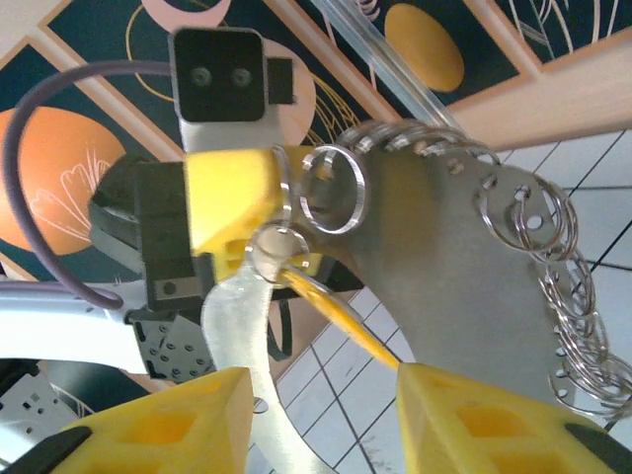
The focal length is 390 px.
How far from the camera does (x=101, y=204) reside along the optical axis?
9.46 inches

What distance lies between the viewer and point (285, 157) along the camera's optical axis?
0.365 ft

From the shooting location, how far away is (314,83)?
75.8 centimetres

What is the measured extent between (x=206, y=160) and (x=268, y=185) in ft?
0.076

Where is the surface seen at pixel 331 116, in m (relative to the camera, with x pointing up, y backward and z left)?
(0.248, -0.772, -0.031)

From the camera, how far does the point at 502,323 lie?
0.134 meters

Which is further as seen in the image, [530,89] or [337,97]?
[337,97]

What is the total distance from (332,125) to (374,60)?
5.89 inches

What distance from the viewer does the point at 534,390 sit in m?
0.137

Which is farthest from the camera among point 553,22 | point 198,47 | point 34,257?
point 34,257

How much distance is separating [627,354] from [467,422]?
0.310 metres

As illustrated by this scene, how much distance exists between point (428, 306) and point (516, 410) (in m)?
0.064

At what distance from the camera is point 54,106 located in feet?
2.212

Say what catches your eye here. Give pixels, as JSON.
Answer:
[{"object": "key", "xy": [341, 318]}, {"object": "keyring", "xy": [359, 203]}, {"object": "small ring", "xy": [276, 242]}]

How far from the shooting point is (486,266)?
131 mm

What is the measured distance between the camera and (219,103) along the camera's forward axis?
0.182 meters

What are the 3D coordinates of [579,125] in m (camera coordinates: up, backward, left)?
(0.166, -0.558, -0.380)

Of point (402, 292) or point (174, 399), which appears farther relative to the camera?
point (402, 292)
